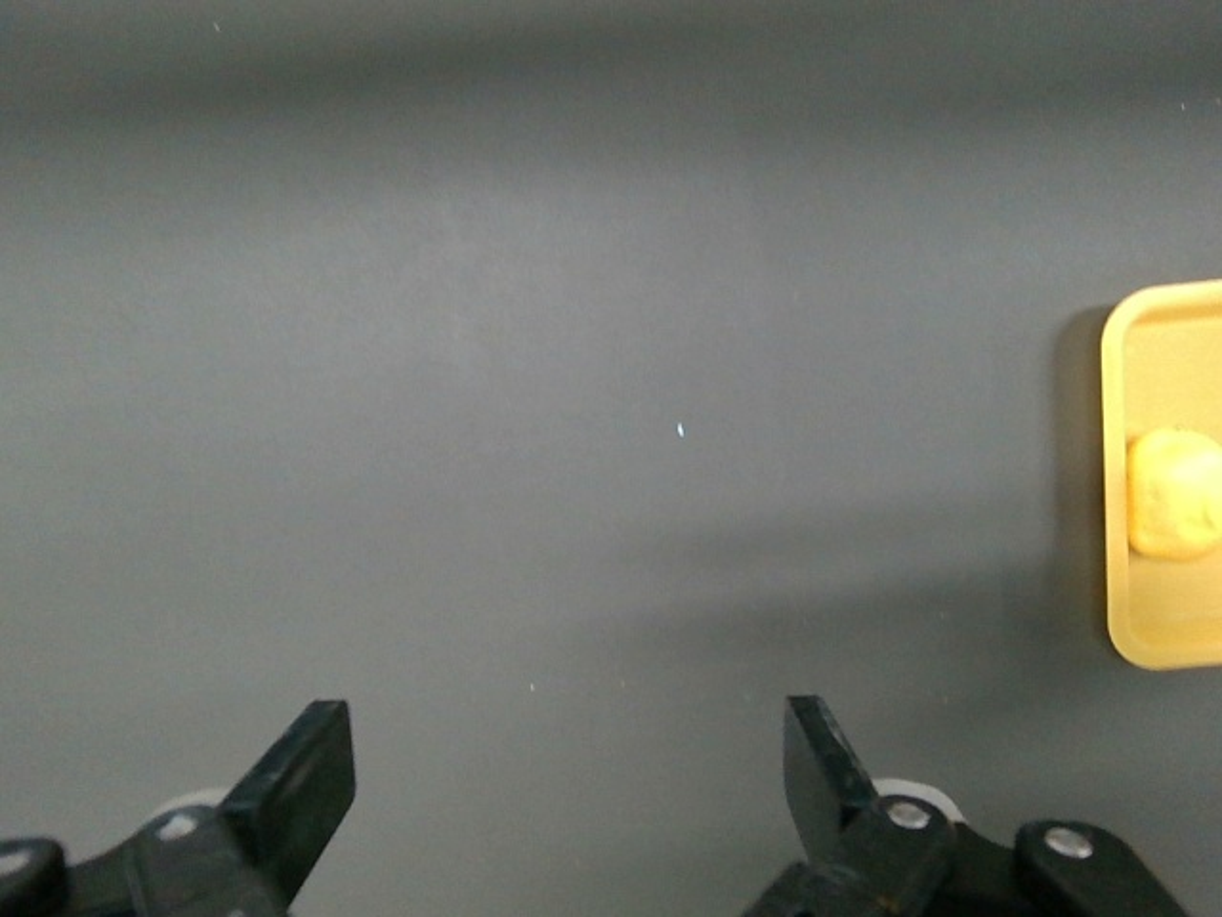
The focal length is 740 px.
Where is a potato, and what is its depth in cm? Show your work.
Pixel: (1173, 491)
Opposite edges: (1174, 428), (1174, 558)
Size in pixels = 558 − 428 = 130 px
Real size ≈ 8.6 cm
Depth = focal length × real size / size in pixels = 740 × 8.6 / 130 = 49.0 cm
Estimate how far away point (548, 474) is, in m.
0.528
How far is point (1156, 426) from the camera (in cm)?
51.8
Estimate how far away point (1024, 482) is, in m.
0.526
